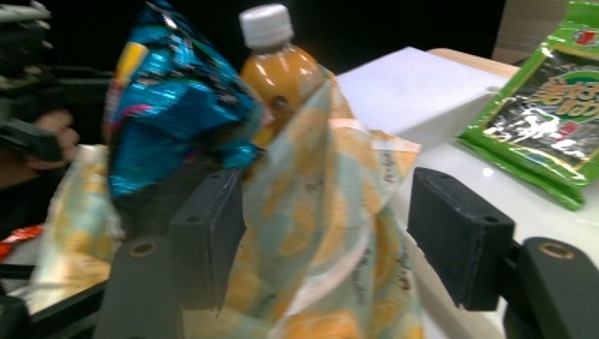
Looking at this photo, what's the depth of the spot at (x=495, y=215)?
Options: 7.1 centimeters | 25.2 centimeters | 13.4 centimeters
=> 7.1 centimeters
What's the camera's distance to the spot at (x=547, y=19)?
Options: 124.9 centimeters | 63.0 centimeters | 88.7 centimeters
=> 124.9 centimeters
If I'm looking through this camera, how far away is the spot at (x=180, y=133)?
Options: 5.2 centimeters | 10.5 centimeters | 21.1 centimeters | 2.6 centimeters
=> 10.5 centimeters
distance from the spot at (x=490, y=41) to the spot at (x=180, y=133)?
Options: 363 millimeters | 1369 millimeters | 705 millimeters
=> 1369 millimeters
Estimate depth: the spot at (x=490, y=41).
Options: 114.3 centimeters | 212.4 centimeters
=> 114.3 centimeters
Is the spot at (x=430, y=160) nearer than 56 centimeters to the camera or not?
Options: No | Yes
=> Yes
